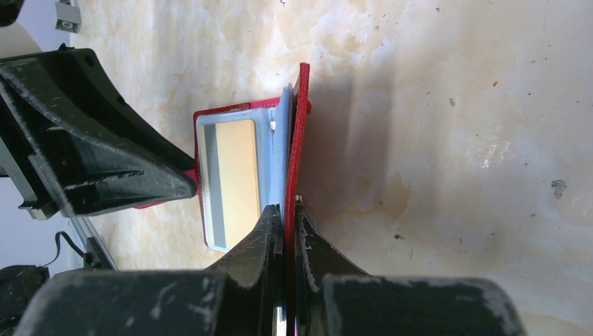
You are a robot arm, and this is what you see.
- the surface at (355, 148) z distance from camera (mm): 148
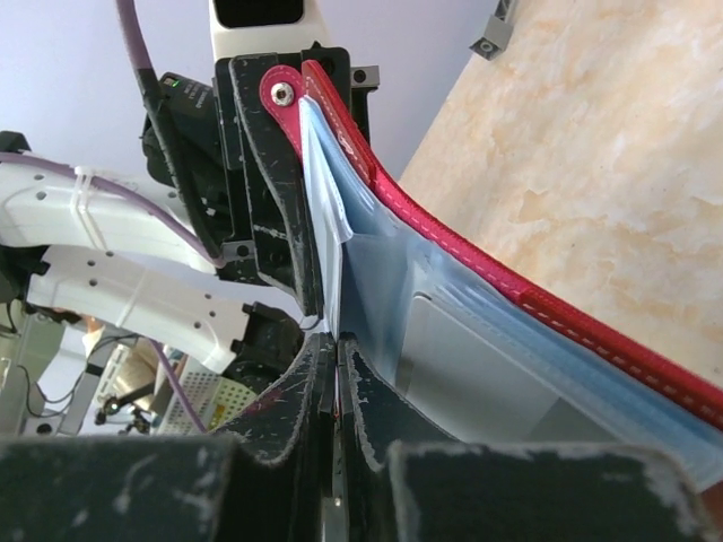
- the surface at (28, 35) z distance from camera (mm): 617
